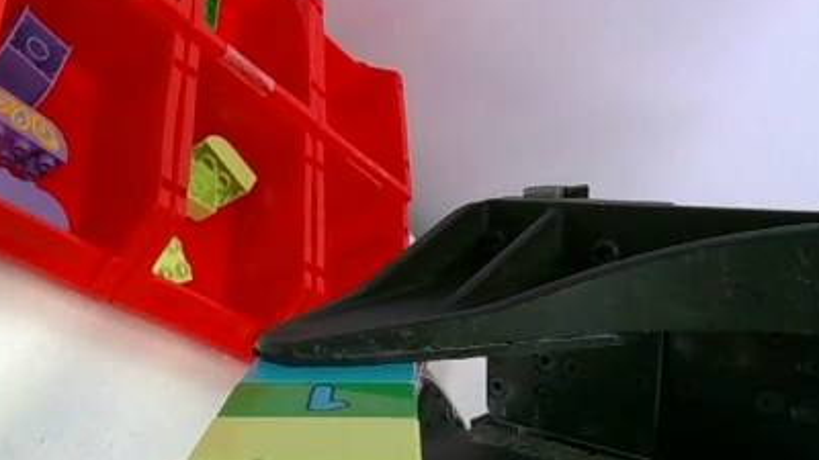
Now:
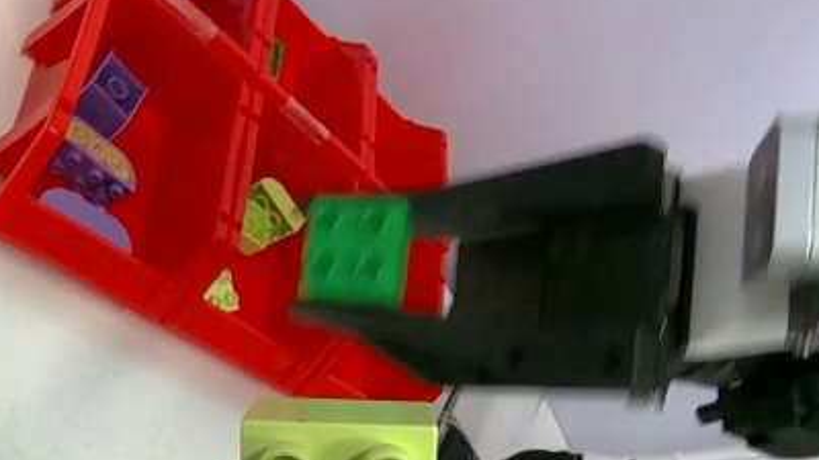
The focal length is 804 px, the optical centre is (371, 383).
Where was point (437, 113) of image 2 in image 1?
[391, 51]
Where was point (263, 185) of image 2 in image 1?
[208, 143]
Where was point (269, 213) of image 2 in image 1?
[217, 174]
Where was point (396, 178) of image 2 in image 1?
[350, 127]
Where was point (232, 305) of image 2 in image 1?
[184, 276]
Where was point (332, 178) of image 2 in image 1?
[282, 132]
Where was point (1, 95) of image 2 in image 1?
out of view
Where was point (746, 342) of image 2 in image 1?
hidden
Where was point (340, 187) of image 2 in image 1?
[291, 140]
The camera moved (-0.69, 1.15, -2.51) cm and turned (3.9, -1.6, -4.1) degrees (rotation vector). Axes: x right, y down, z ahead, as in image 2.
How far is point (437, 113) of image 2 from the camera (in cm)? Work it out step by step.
In image 1: (391, 51)
Lens distortion: small
With the camera's turn undone = (391, 51) rotated by (-3.9, 1.6, 4.1) degrees = (434, 116)
Parallax in x = 434 − 437 = -3 px, too small to triangulate
Depth ≈ 78.9 cm
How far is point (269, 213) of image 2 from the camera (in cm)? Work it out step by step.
In image 1: (217, 174)
Lens distortion: small
With the camera's turn undone = (217, 174) rotated by (-3.9, 1.6, 4.1) degrees = (255, 223)
Parallax in x = 255 − 269 = -14 px
Pixels from centre = 255 − 371 = -116 px
Depth = (focal length × move right − pixels from centre × move ahead) ÷ parallax = (804 × (-0.69) − (-116) × (-2.51)) ÷ (-14) = (-554.76 − 291.16) ÷ (-14) = -845.92 ÷ (-14) = 60.4 cm
